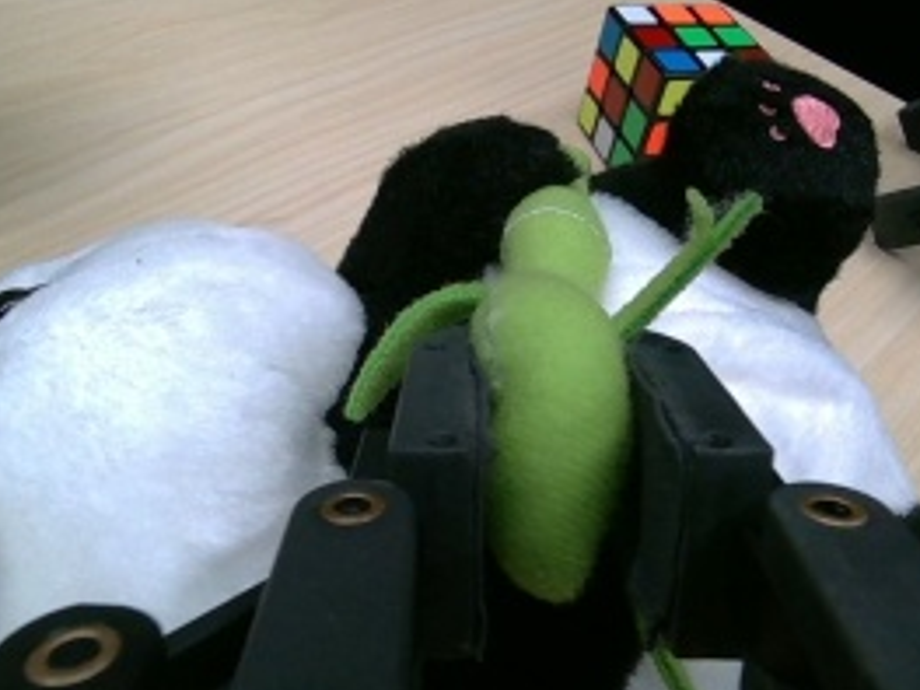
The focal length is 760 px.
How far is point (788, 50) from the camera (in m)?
0.441
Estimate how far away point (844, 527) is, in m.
0.066
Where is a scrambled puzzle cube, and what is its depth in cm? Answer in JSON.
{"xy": [666, 40], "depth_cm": 30.7}
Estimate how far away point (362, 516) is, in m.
0.069
